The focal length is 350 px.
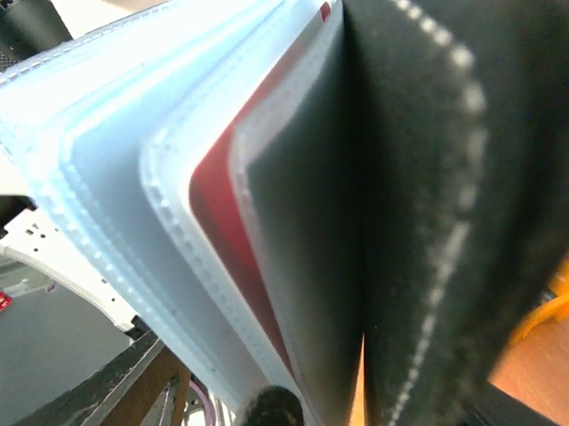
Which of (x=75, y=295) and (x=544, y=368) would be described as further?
(x=75, y=295)

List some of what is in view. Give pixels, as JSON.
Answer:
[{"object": "bright red credit card", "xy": [222, 230]}]

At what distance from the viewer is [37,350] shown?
627mm

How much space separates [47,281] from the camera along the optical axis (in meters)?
0.75

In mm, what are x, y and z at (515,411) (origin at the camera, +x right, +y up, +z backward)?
(35, -30, -51)

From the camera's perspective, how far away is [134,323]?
456 mm

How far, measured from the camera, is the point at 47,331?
0.65 metres

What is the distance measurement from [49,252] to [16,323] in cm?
38.8

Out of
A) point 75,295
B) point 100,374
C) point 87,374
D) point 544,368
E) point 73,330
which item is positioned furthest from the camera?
point 75,295

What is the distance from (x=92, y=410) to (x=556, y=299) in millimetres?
598

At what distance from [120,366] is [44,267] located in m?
0.45

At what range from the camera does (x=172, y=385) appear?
0.08 metres

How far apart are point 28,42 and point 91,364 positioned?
0.57 meters

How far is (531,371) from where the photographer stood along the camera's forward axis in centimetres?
48.4

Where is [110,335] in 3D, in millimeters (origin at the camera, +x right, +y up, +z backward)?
(-310, -227, -626)

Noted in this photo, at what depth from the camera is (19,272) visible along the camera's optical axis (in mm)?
780

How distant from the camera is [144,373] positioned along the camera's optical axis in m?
0.07

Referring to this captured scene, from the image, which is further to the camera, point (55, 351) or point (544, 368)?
point (55, 351)
